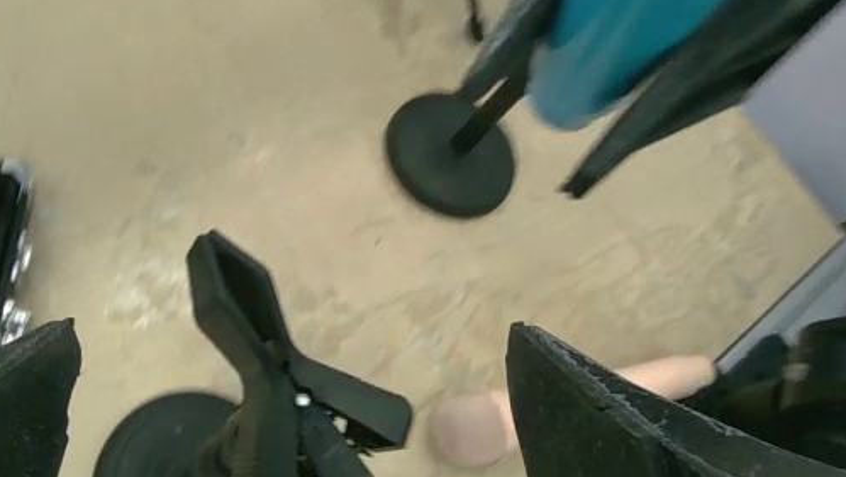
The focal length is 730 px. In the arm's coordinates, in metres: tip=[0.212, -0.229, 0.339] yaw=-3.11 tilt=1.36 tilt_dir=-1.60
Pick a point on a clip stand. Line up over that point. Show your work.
Clip stand: pixel (317, 408)
Going straight down, the gripper lands at: (245, 396)
Offset right in the picture ≈ 0.019 m
Offset up in the picture ≈ -0.002 m
Picture right, in the arm's axes = (cos(yaw), sin(yaw)) = (cos(-3.11), sin(-3.11)) = (-1.000, -0.032)
Picture up, in the arm's axes = (-sin(yaw), cos(yaw)) = (0.032, -1.000)
Move = offset right × picture right + offset up × picture up = 0.019 × (-1.000, -0.032) + (-0.002) × (0.032, -1.000) = (-0.019, 0.001) m
Target = tip + move = (0.212, -0.229) + (-0.019, 0.001) = (0.193, -0.228) m
Length of the move = √((-0.019)² + 0.001²) = 0.019 m
Lined up before the move (within 0.02 m)? 0.019 < 0.02, so yes
